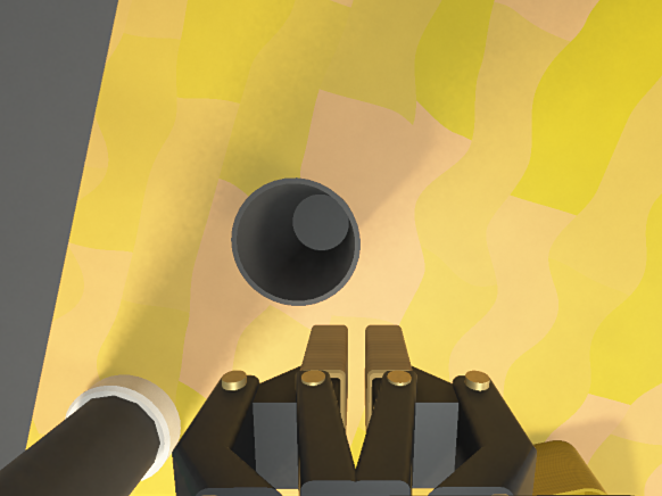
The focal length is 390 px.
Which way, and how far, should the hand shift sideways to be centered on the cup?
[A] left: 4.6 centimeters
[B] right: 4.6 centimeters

[A] left: 4.6 centimeters

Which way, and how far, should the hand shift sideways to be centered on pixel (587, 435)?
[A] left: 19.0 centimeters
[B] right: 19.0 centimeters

[B] right: 19.0 centimeters

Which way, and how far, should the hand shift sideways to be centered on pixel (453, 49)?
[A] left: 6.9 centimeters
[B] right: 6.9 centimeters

[B] right: 6.9 centimeters

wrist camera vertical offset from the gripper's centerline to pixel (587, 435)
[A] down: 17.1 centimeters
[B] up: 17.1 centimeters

[A] down: 17.1 centimeters

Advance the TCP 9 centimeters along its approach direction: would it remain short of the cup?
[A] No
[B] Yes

[B] Yes

